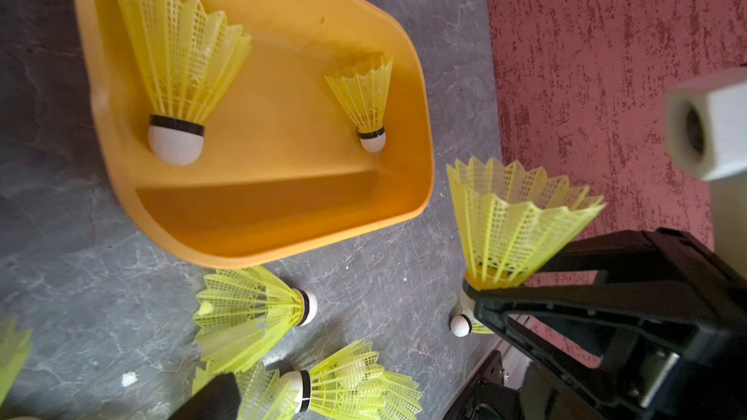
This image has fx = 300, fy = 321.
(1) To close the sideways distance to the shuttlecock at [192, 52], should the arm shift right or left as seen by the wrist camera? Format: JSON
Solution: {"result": "left"}
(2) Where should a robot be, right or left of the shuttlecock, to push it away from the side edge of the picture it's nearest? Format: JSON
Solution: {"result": "left"}
